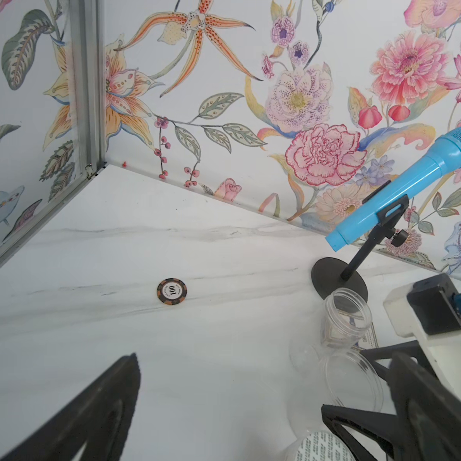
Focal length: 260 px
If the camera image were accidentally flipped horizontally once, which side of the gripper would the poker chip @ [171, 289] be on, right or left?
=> right
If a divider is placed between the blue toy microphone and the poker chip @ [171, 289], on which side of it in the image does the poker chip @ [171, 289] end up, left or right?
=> left
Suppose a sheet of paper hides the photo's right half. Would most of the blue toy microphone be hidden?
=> yes
